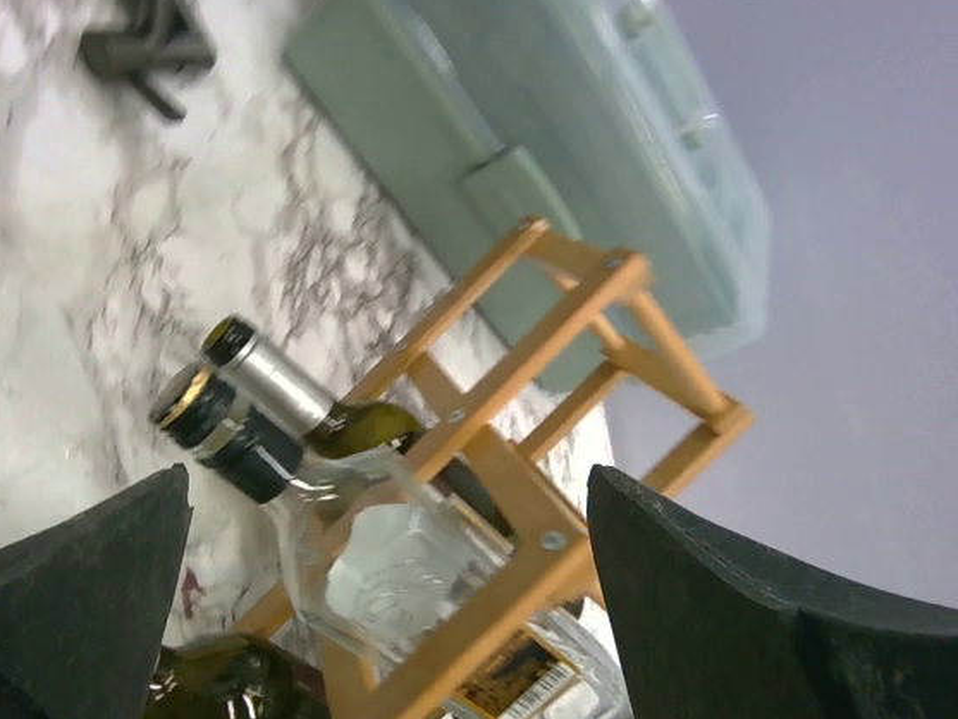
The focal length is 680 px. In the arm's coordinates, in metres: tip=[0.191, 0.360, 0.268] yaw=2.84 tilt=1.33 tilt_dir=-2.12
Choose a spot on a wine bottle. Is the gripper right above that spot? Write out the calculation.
Wine bottle: at (336, 429)
Where the gripper would land: (22, 574)
Gap right in the image ≈ 0.114 m
Gap up in the image ≈ 0.076 m
Image right, in the arm's axes = (cos(yaw), sin(yaw)) = (cos(2.84), sin(2.84)) = (-0.955, 0.297)
Image up, in the arm's axes = (-sin(yaw), cos(yaw)) = (-0.297, -0.955)
Move = gap right * image right + gap up * image up = 0.114 * (-0.955, 0.297) + 0.076 * (-0.297, -0.955) = (-0.131, -0.039) m
Target = tip + move = (0.191, 0.360) + (-0.131, -0.039) = (0.060, 0.321) m
Length of the move = sqrt((-0.131)^2 + (-0.039)^2) = 0.137 m
Lined up (within 0.02 m)? 0.137 >= 0.02, so no
